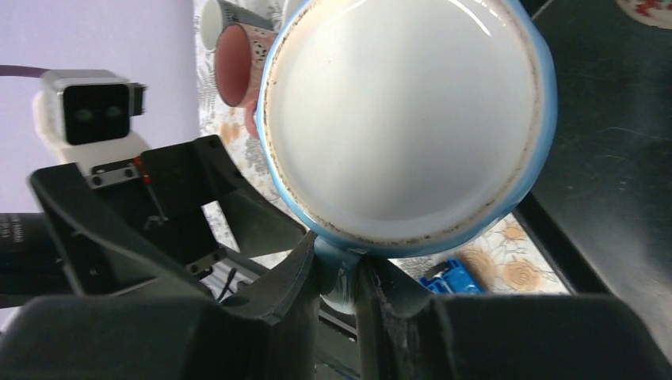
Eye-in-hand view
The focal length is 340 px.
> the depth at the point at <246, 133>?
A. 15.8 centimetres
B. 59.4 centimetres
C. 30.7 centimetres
B
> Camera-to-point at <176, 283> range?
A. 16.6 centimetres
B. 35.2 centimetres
A
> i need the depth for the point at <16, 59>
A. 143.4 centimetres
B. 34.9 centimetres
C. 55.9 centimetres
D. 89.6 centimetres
C
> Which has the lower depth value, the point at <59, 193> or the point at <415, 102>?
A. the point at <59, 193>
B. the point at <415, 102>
B
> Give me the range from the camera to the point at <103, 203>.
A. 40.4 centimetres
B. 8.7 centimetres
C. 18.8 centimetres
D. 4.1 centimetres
C
